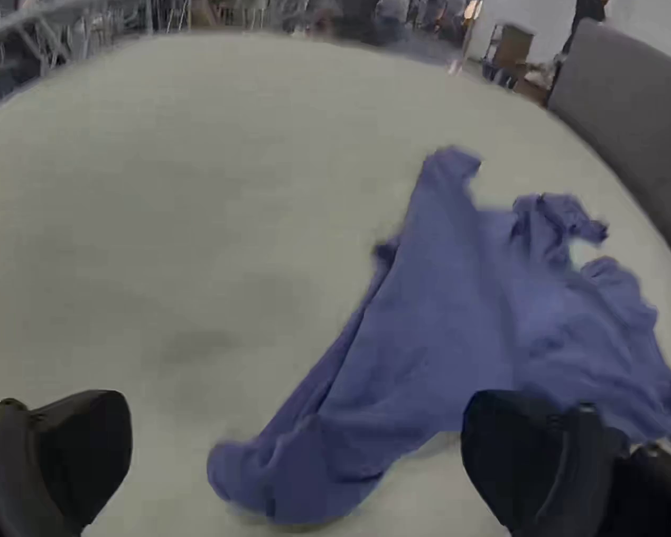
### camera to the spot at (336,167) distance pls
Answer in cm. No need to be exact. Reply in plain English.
The z-distance from the camera to the spot at (336,167) is 36 cm.

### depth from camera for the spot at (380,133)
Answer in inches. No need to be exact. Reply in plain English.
From the lens, the spot at (380,133) is about 17 in away.

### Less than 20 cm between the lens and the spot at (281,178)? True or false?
false

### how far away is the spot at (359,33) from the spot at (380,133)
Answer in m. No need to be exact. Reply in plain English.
Measured in 3D, the distance from the spot at (380,133) to the spot at (359,33) is 4.15 m.

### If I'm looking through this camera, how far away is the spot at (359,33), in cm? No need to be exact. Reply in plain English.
Seen from the camera, the spot at (359,33) lies at a depth of 330 cm.

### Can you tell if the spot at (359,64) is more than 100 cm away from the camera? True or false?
false

